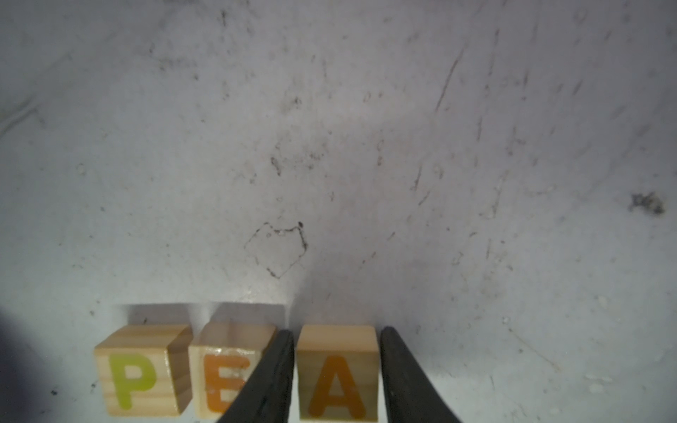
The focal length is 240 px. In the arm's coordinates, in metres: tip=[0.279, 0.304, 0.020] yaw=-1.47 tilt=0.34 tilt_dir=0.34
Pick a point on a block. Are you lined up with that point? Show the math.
Block: pixel (337, 372)
Where the gripper would land: (335, 343)
Gap right in the picture ≈ 0.001 m
Gap up in the picture ≈ -0.003 m
Picture right, in the arm's axes = (cos(yaw), sin(yaw)) = (cos(-1.47), sin(-1.47)) = (0.101, -0.995)
Picture up, in the arm's axes = (-sin(yaw), cos(yaw)) = (0.995, 0.101)
Move = gap right × picture right + gap up × picture up = 0.001 × (0.101, -0.995) + (-0.003) × (0.995, 0.101) = (-0.003, -0.001) m
New position = tip + move = (0.279, 0.304) + (-0.003, -0.001) = (0.276, 0.303) m
Length of the move = √((-0.003)² + (-0.001)²) = 0.003 m
Lined up (within 0.02 m)? 0.003 < 0.02, so yes
